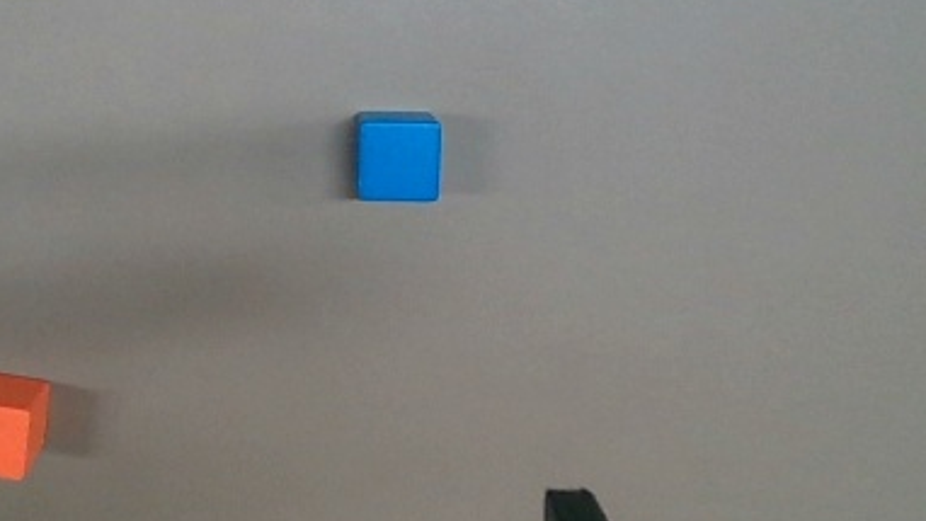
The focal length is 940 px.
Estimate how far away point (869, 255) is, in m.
0.629
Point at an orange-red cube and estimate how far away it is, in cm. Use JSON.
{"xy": [3, 410], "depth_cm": 60.0}
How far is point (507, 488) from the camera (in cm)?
66.0
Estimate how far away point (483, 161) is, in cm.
61.8
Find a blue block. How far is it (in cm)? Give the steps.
Location: (398, 144)
Edges: (398, 112), (398, 199)
Apparent span = 199 − 112 = 87 px
Physical span ≈ 5.3 cm
Distance from the camera = focal length × physical span ÷ apparent span = 940 × 5.3 ÷ 87 = 57.3 cm
